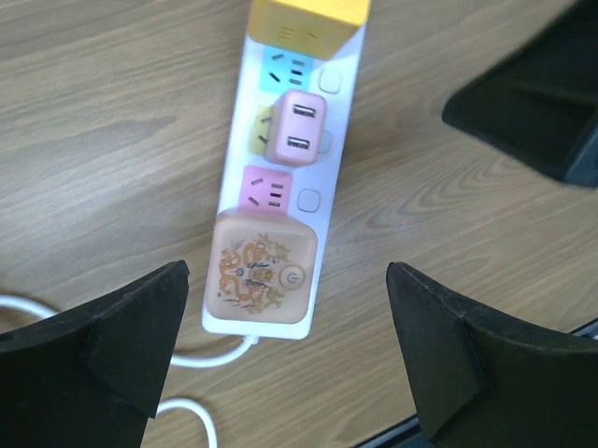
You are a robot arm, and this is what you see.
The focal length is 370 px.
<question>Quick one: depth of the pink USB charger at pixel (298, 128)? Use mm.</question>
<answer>203 millimetres</answer>
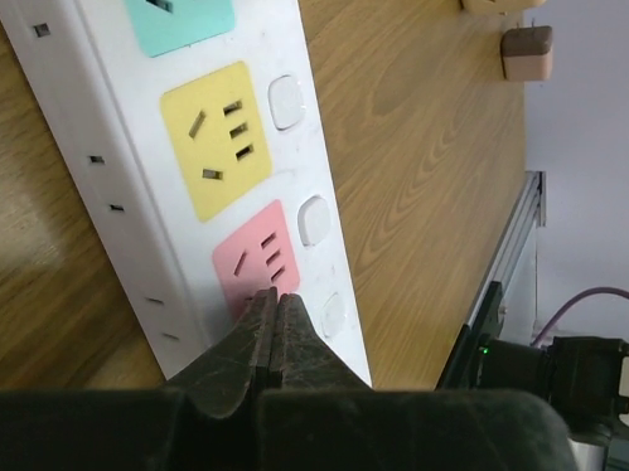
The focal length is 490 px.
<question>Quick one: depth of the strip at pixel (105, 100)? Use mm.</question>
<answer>105 millimetres</answer>
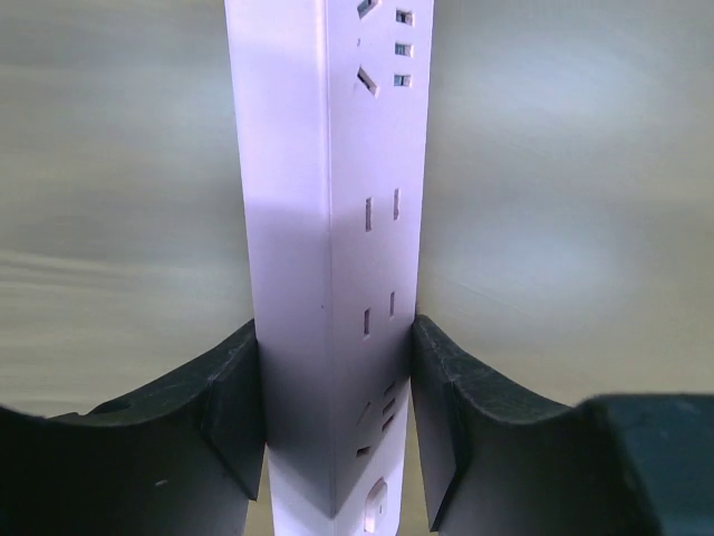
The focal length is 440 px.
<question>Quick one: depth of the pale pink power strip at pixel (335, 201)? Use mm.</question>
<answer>91 millimetres</answer>
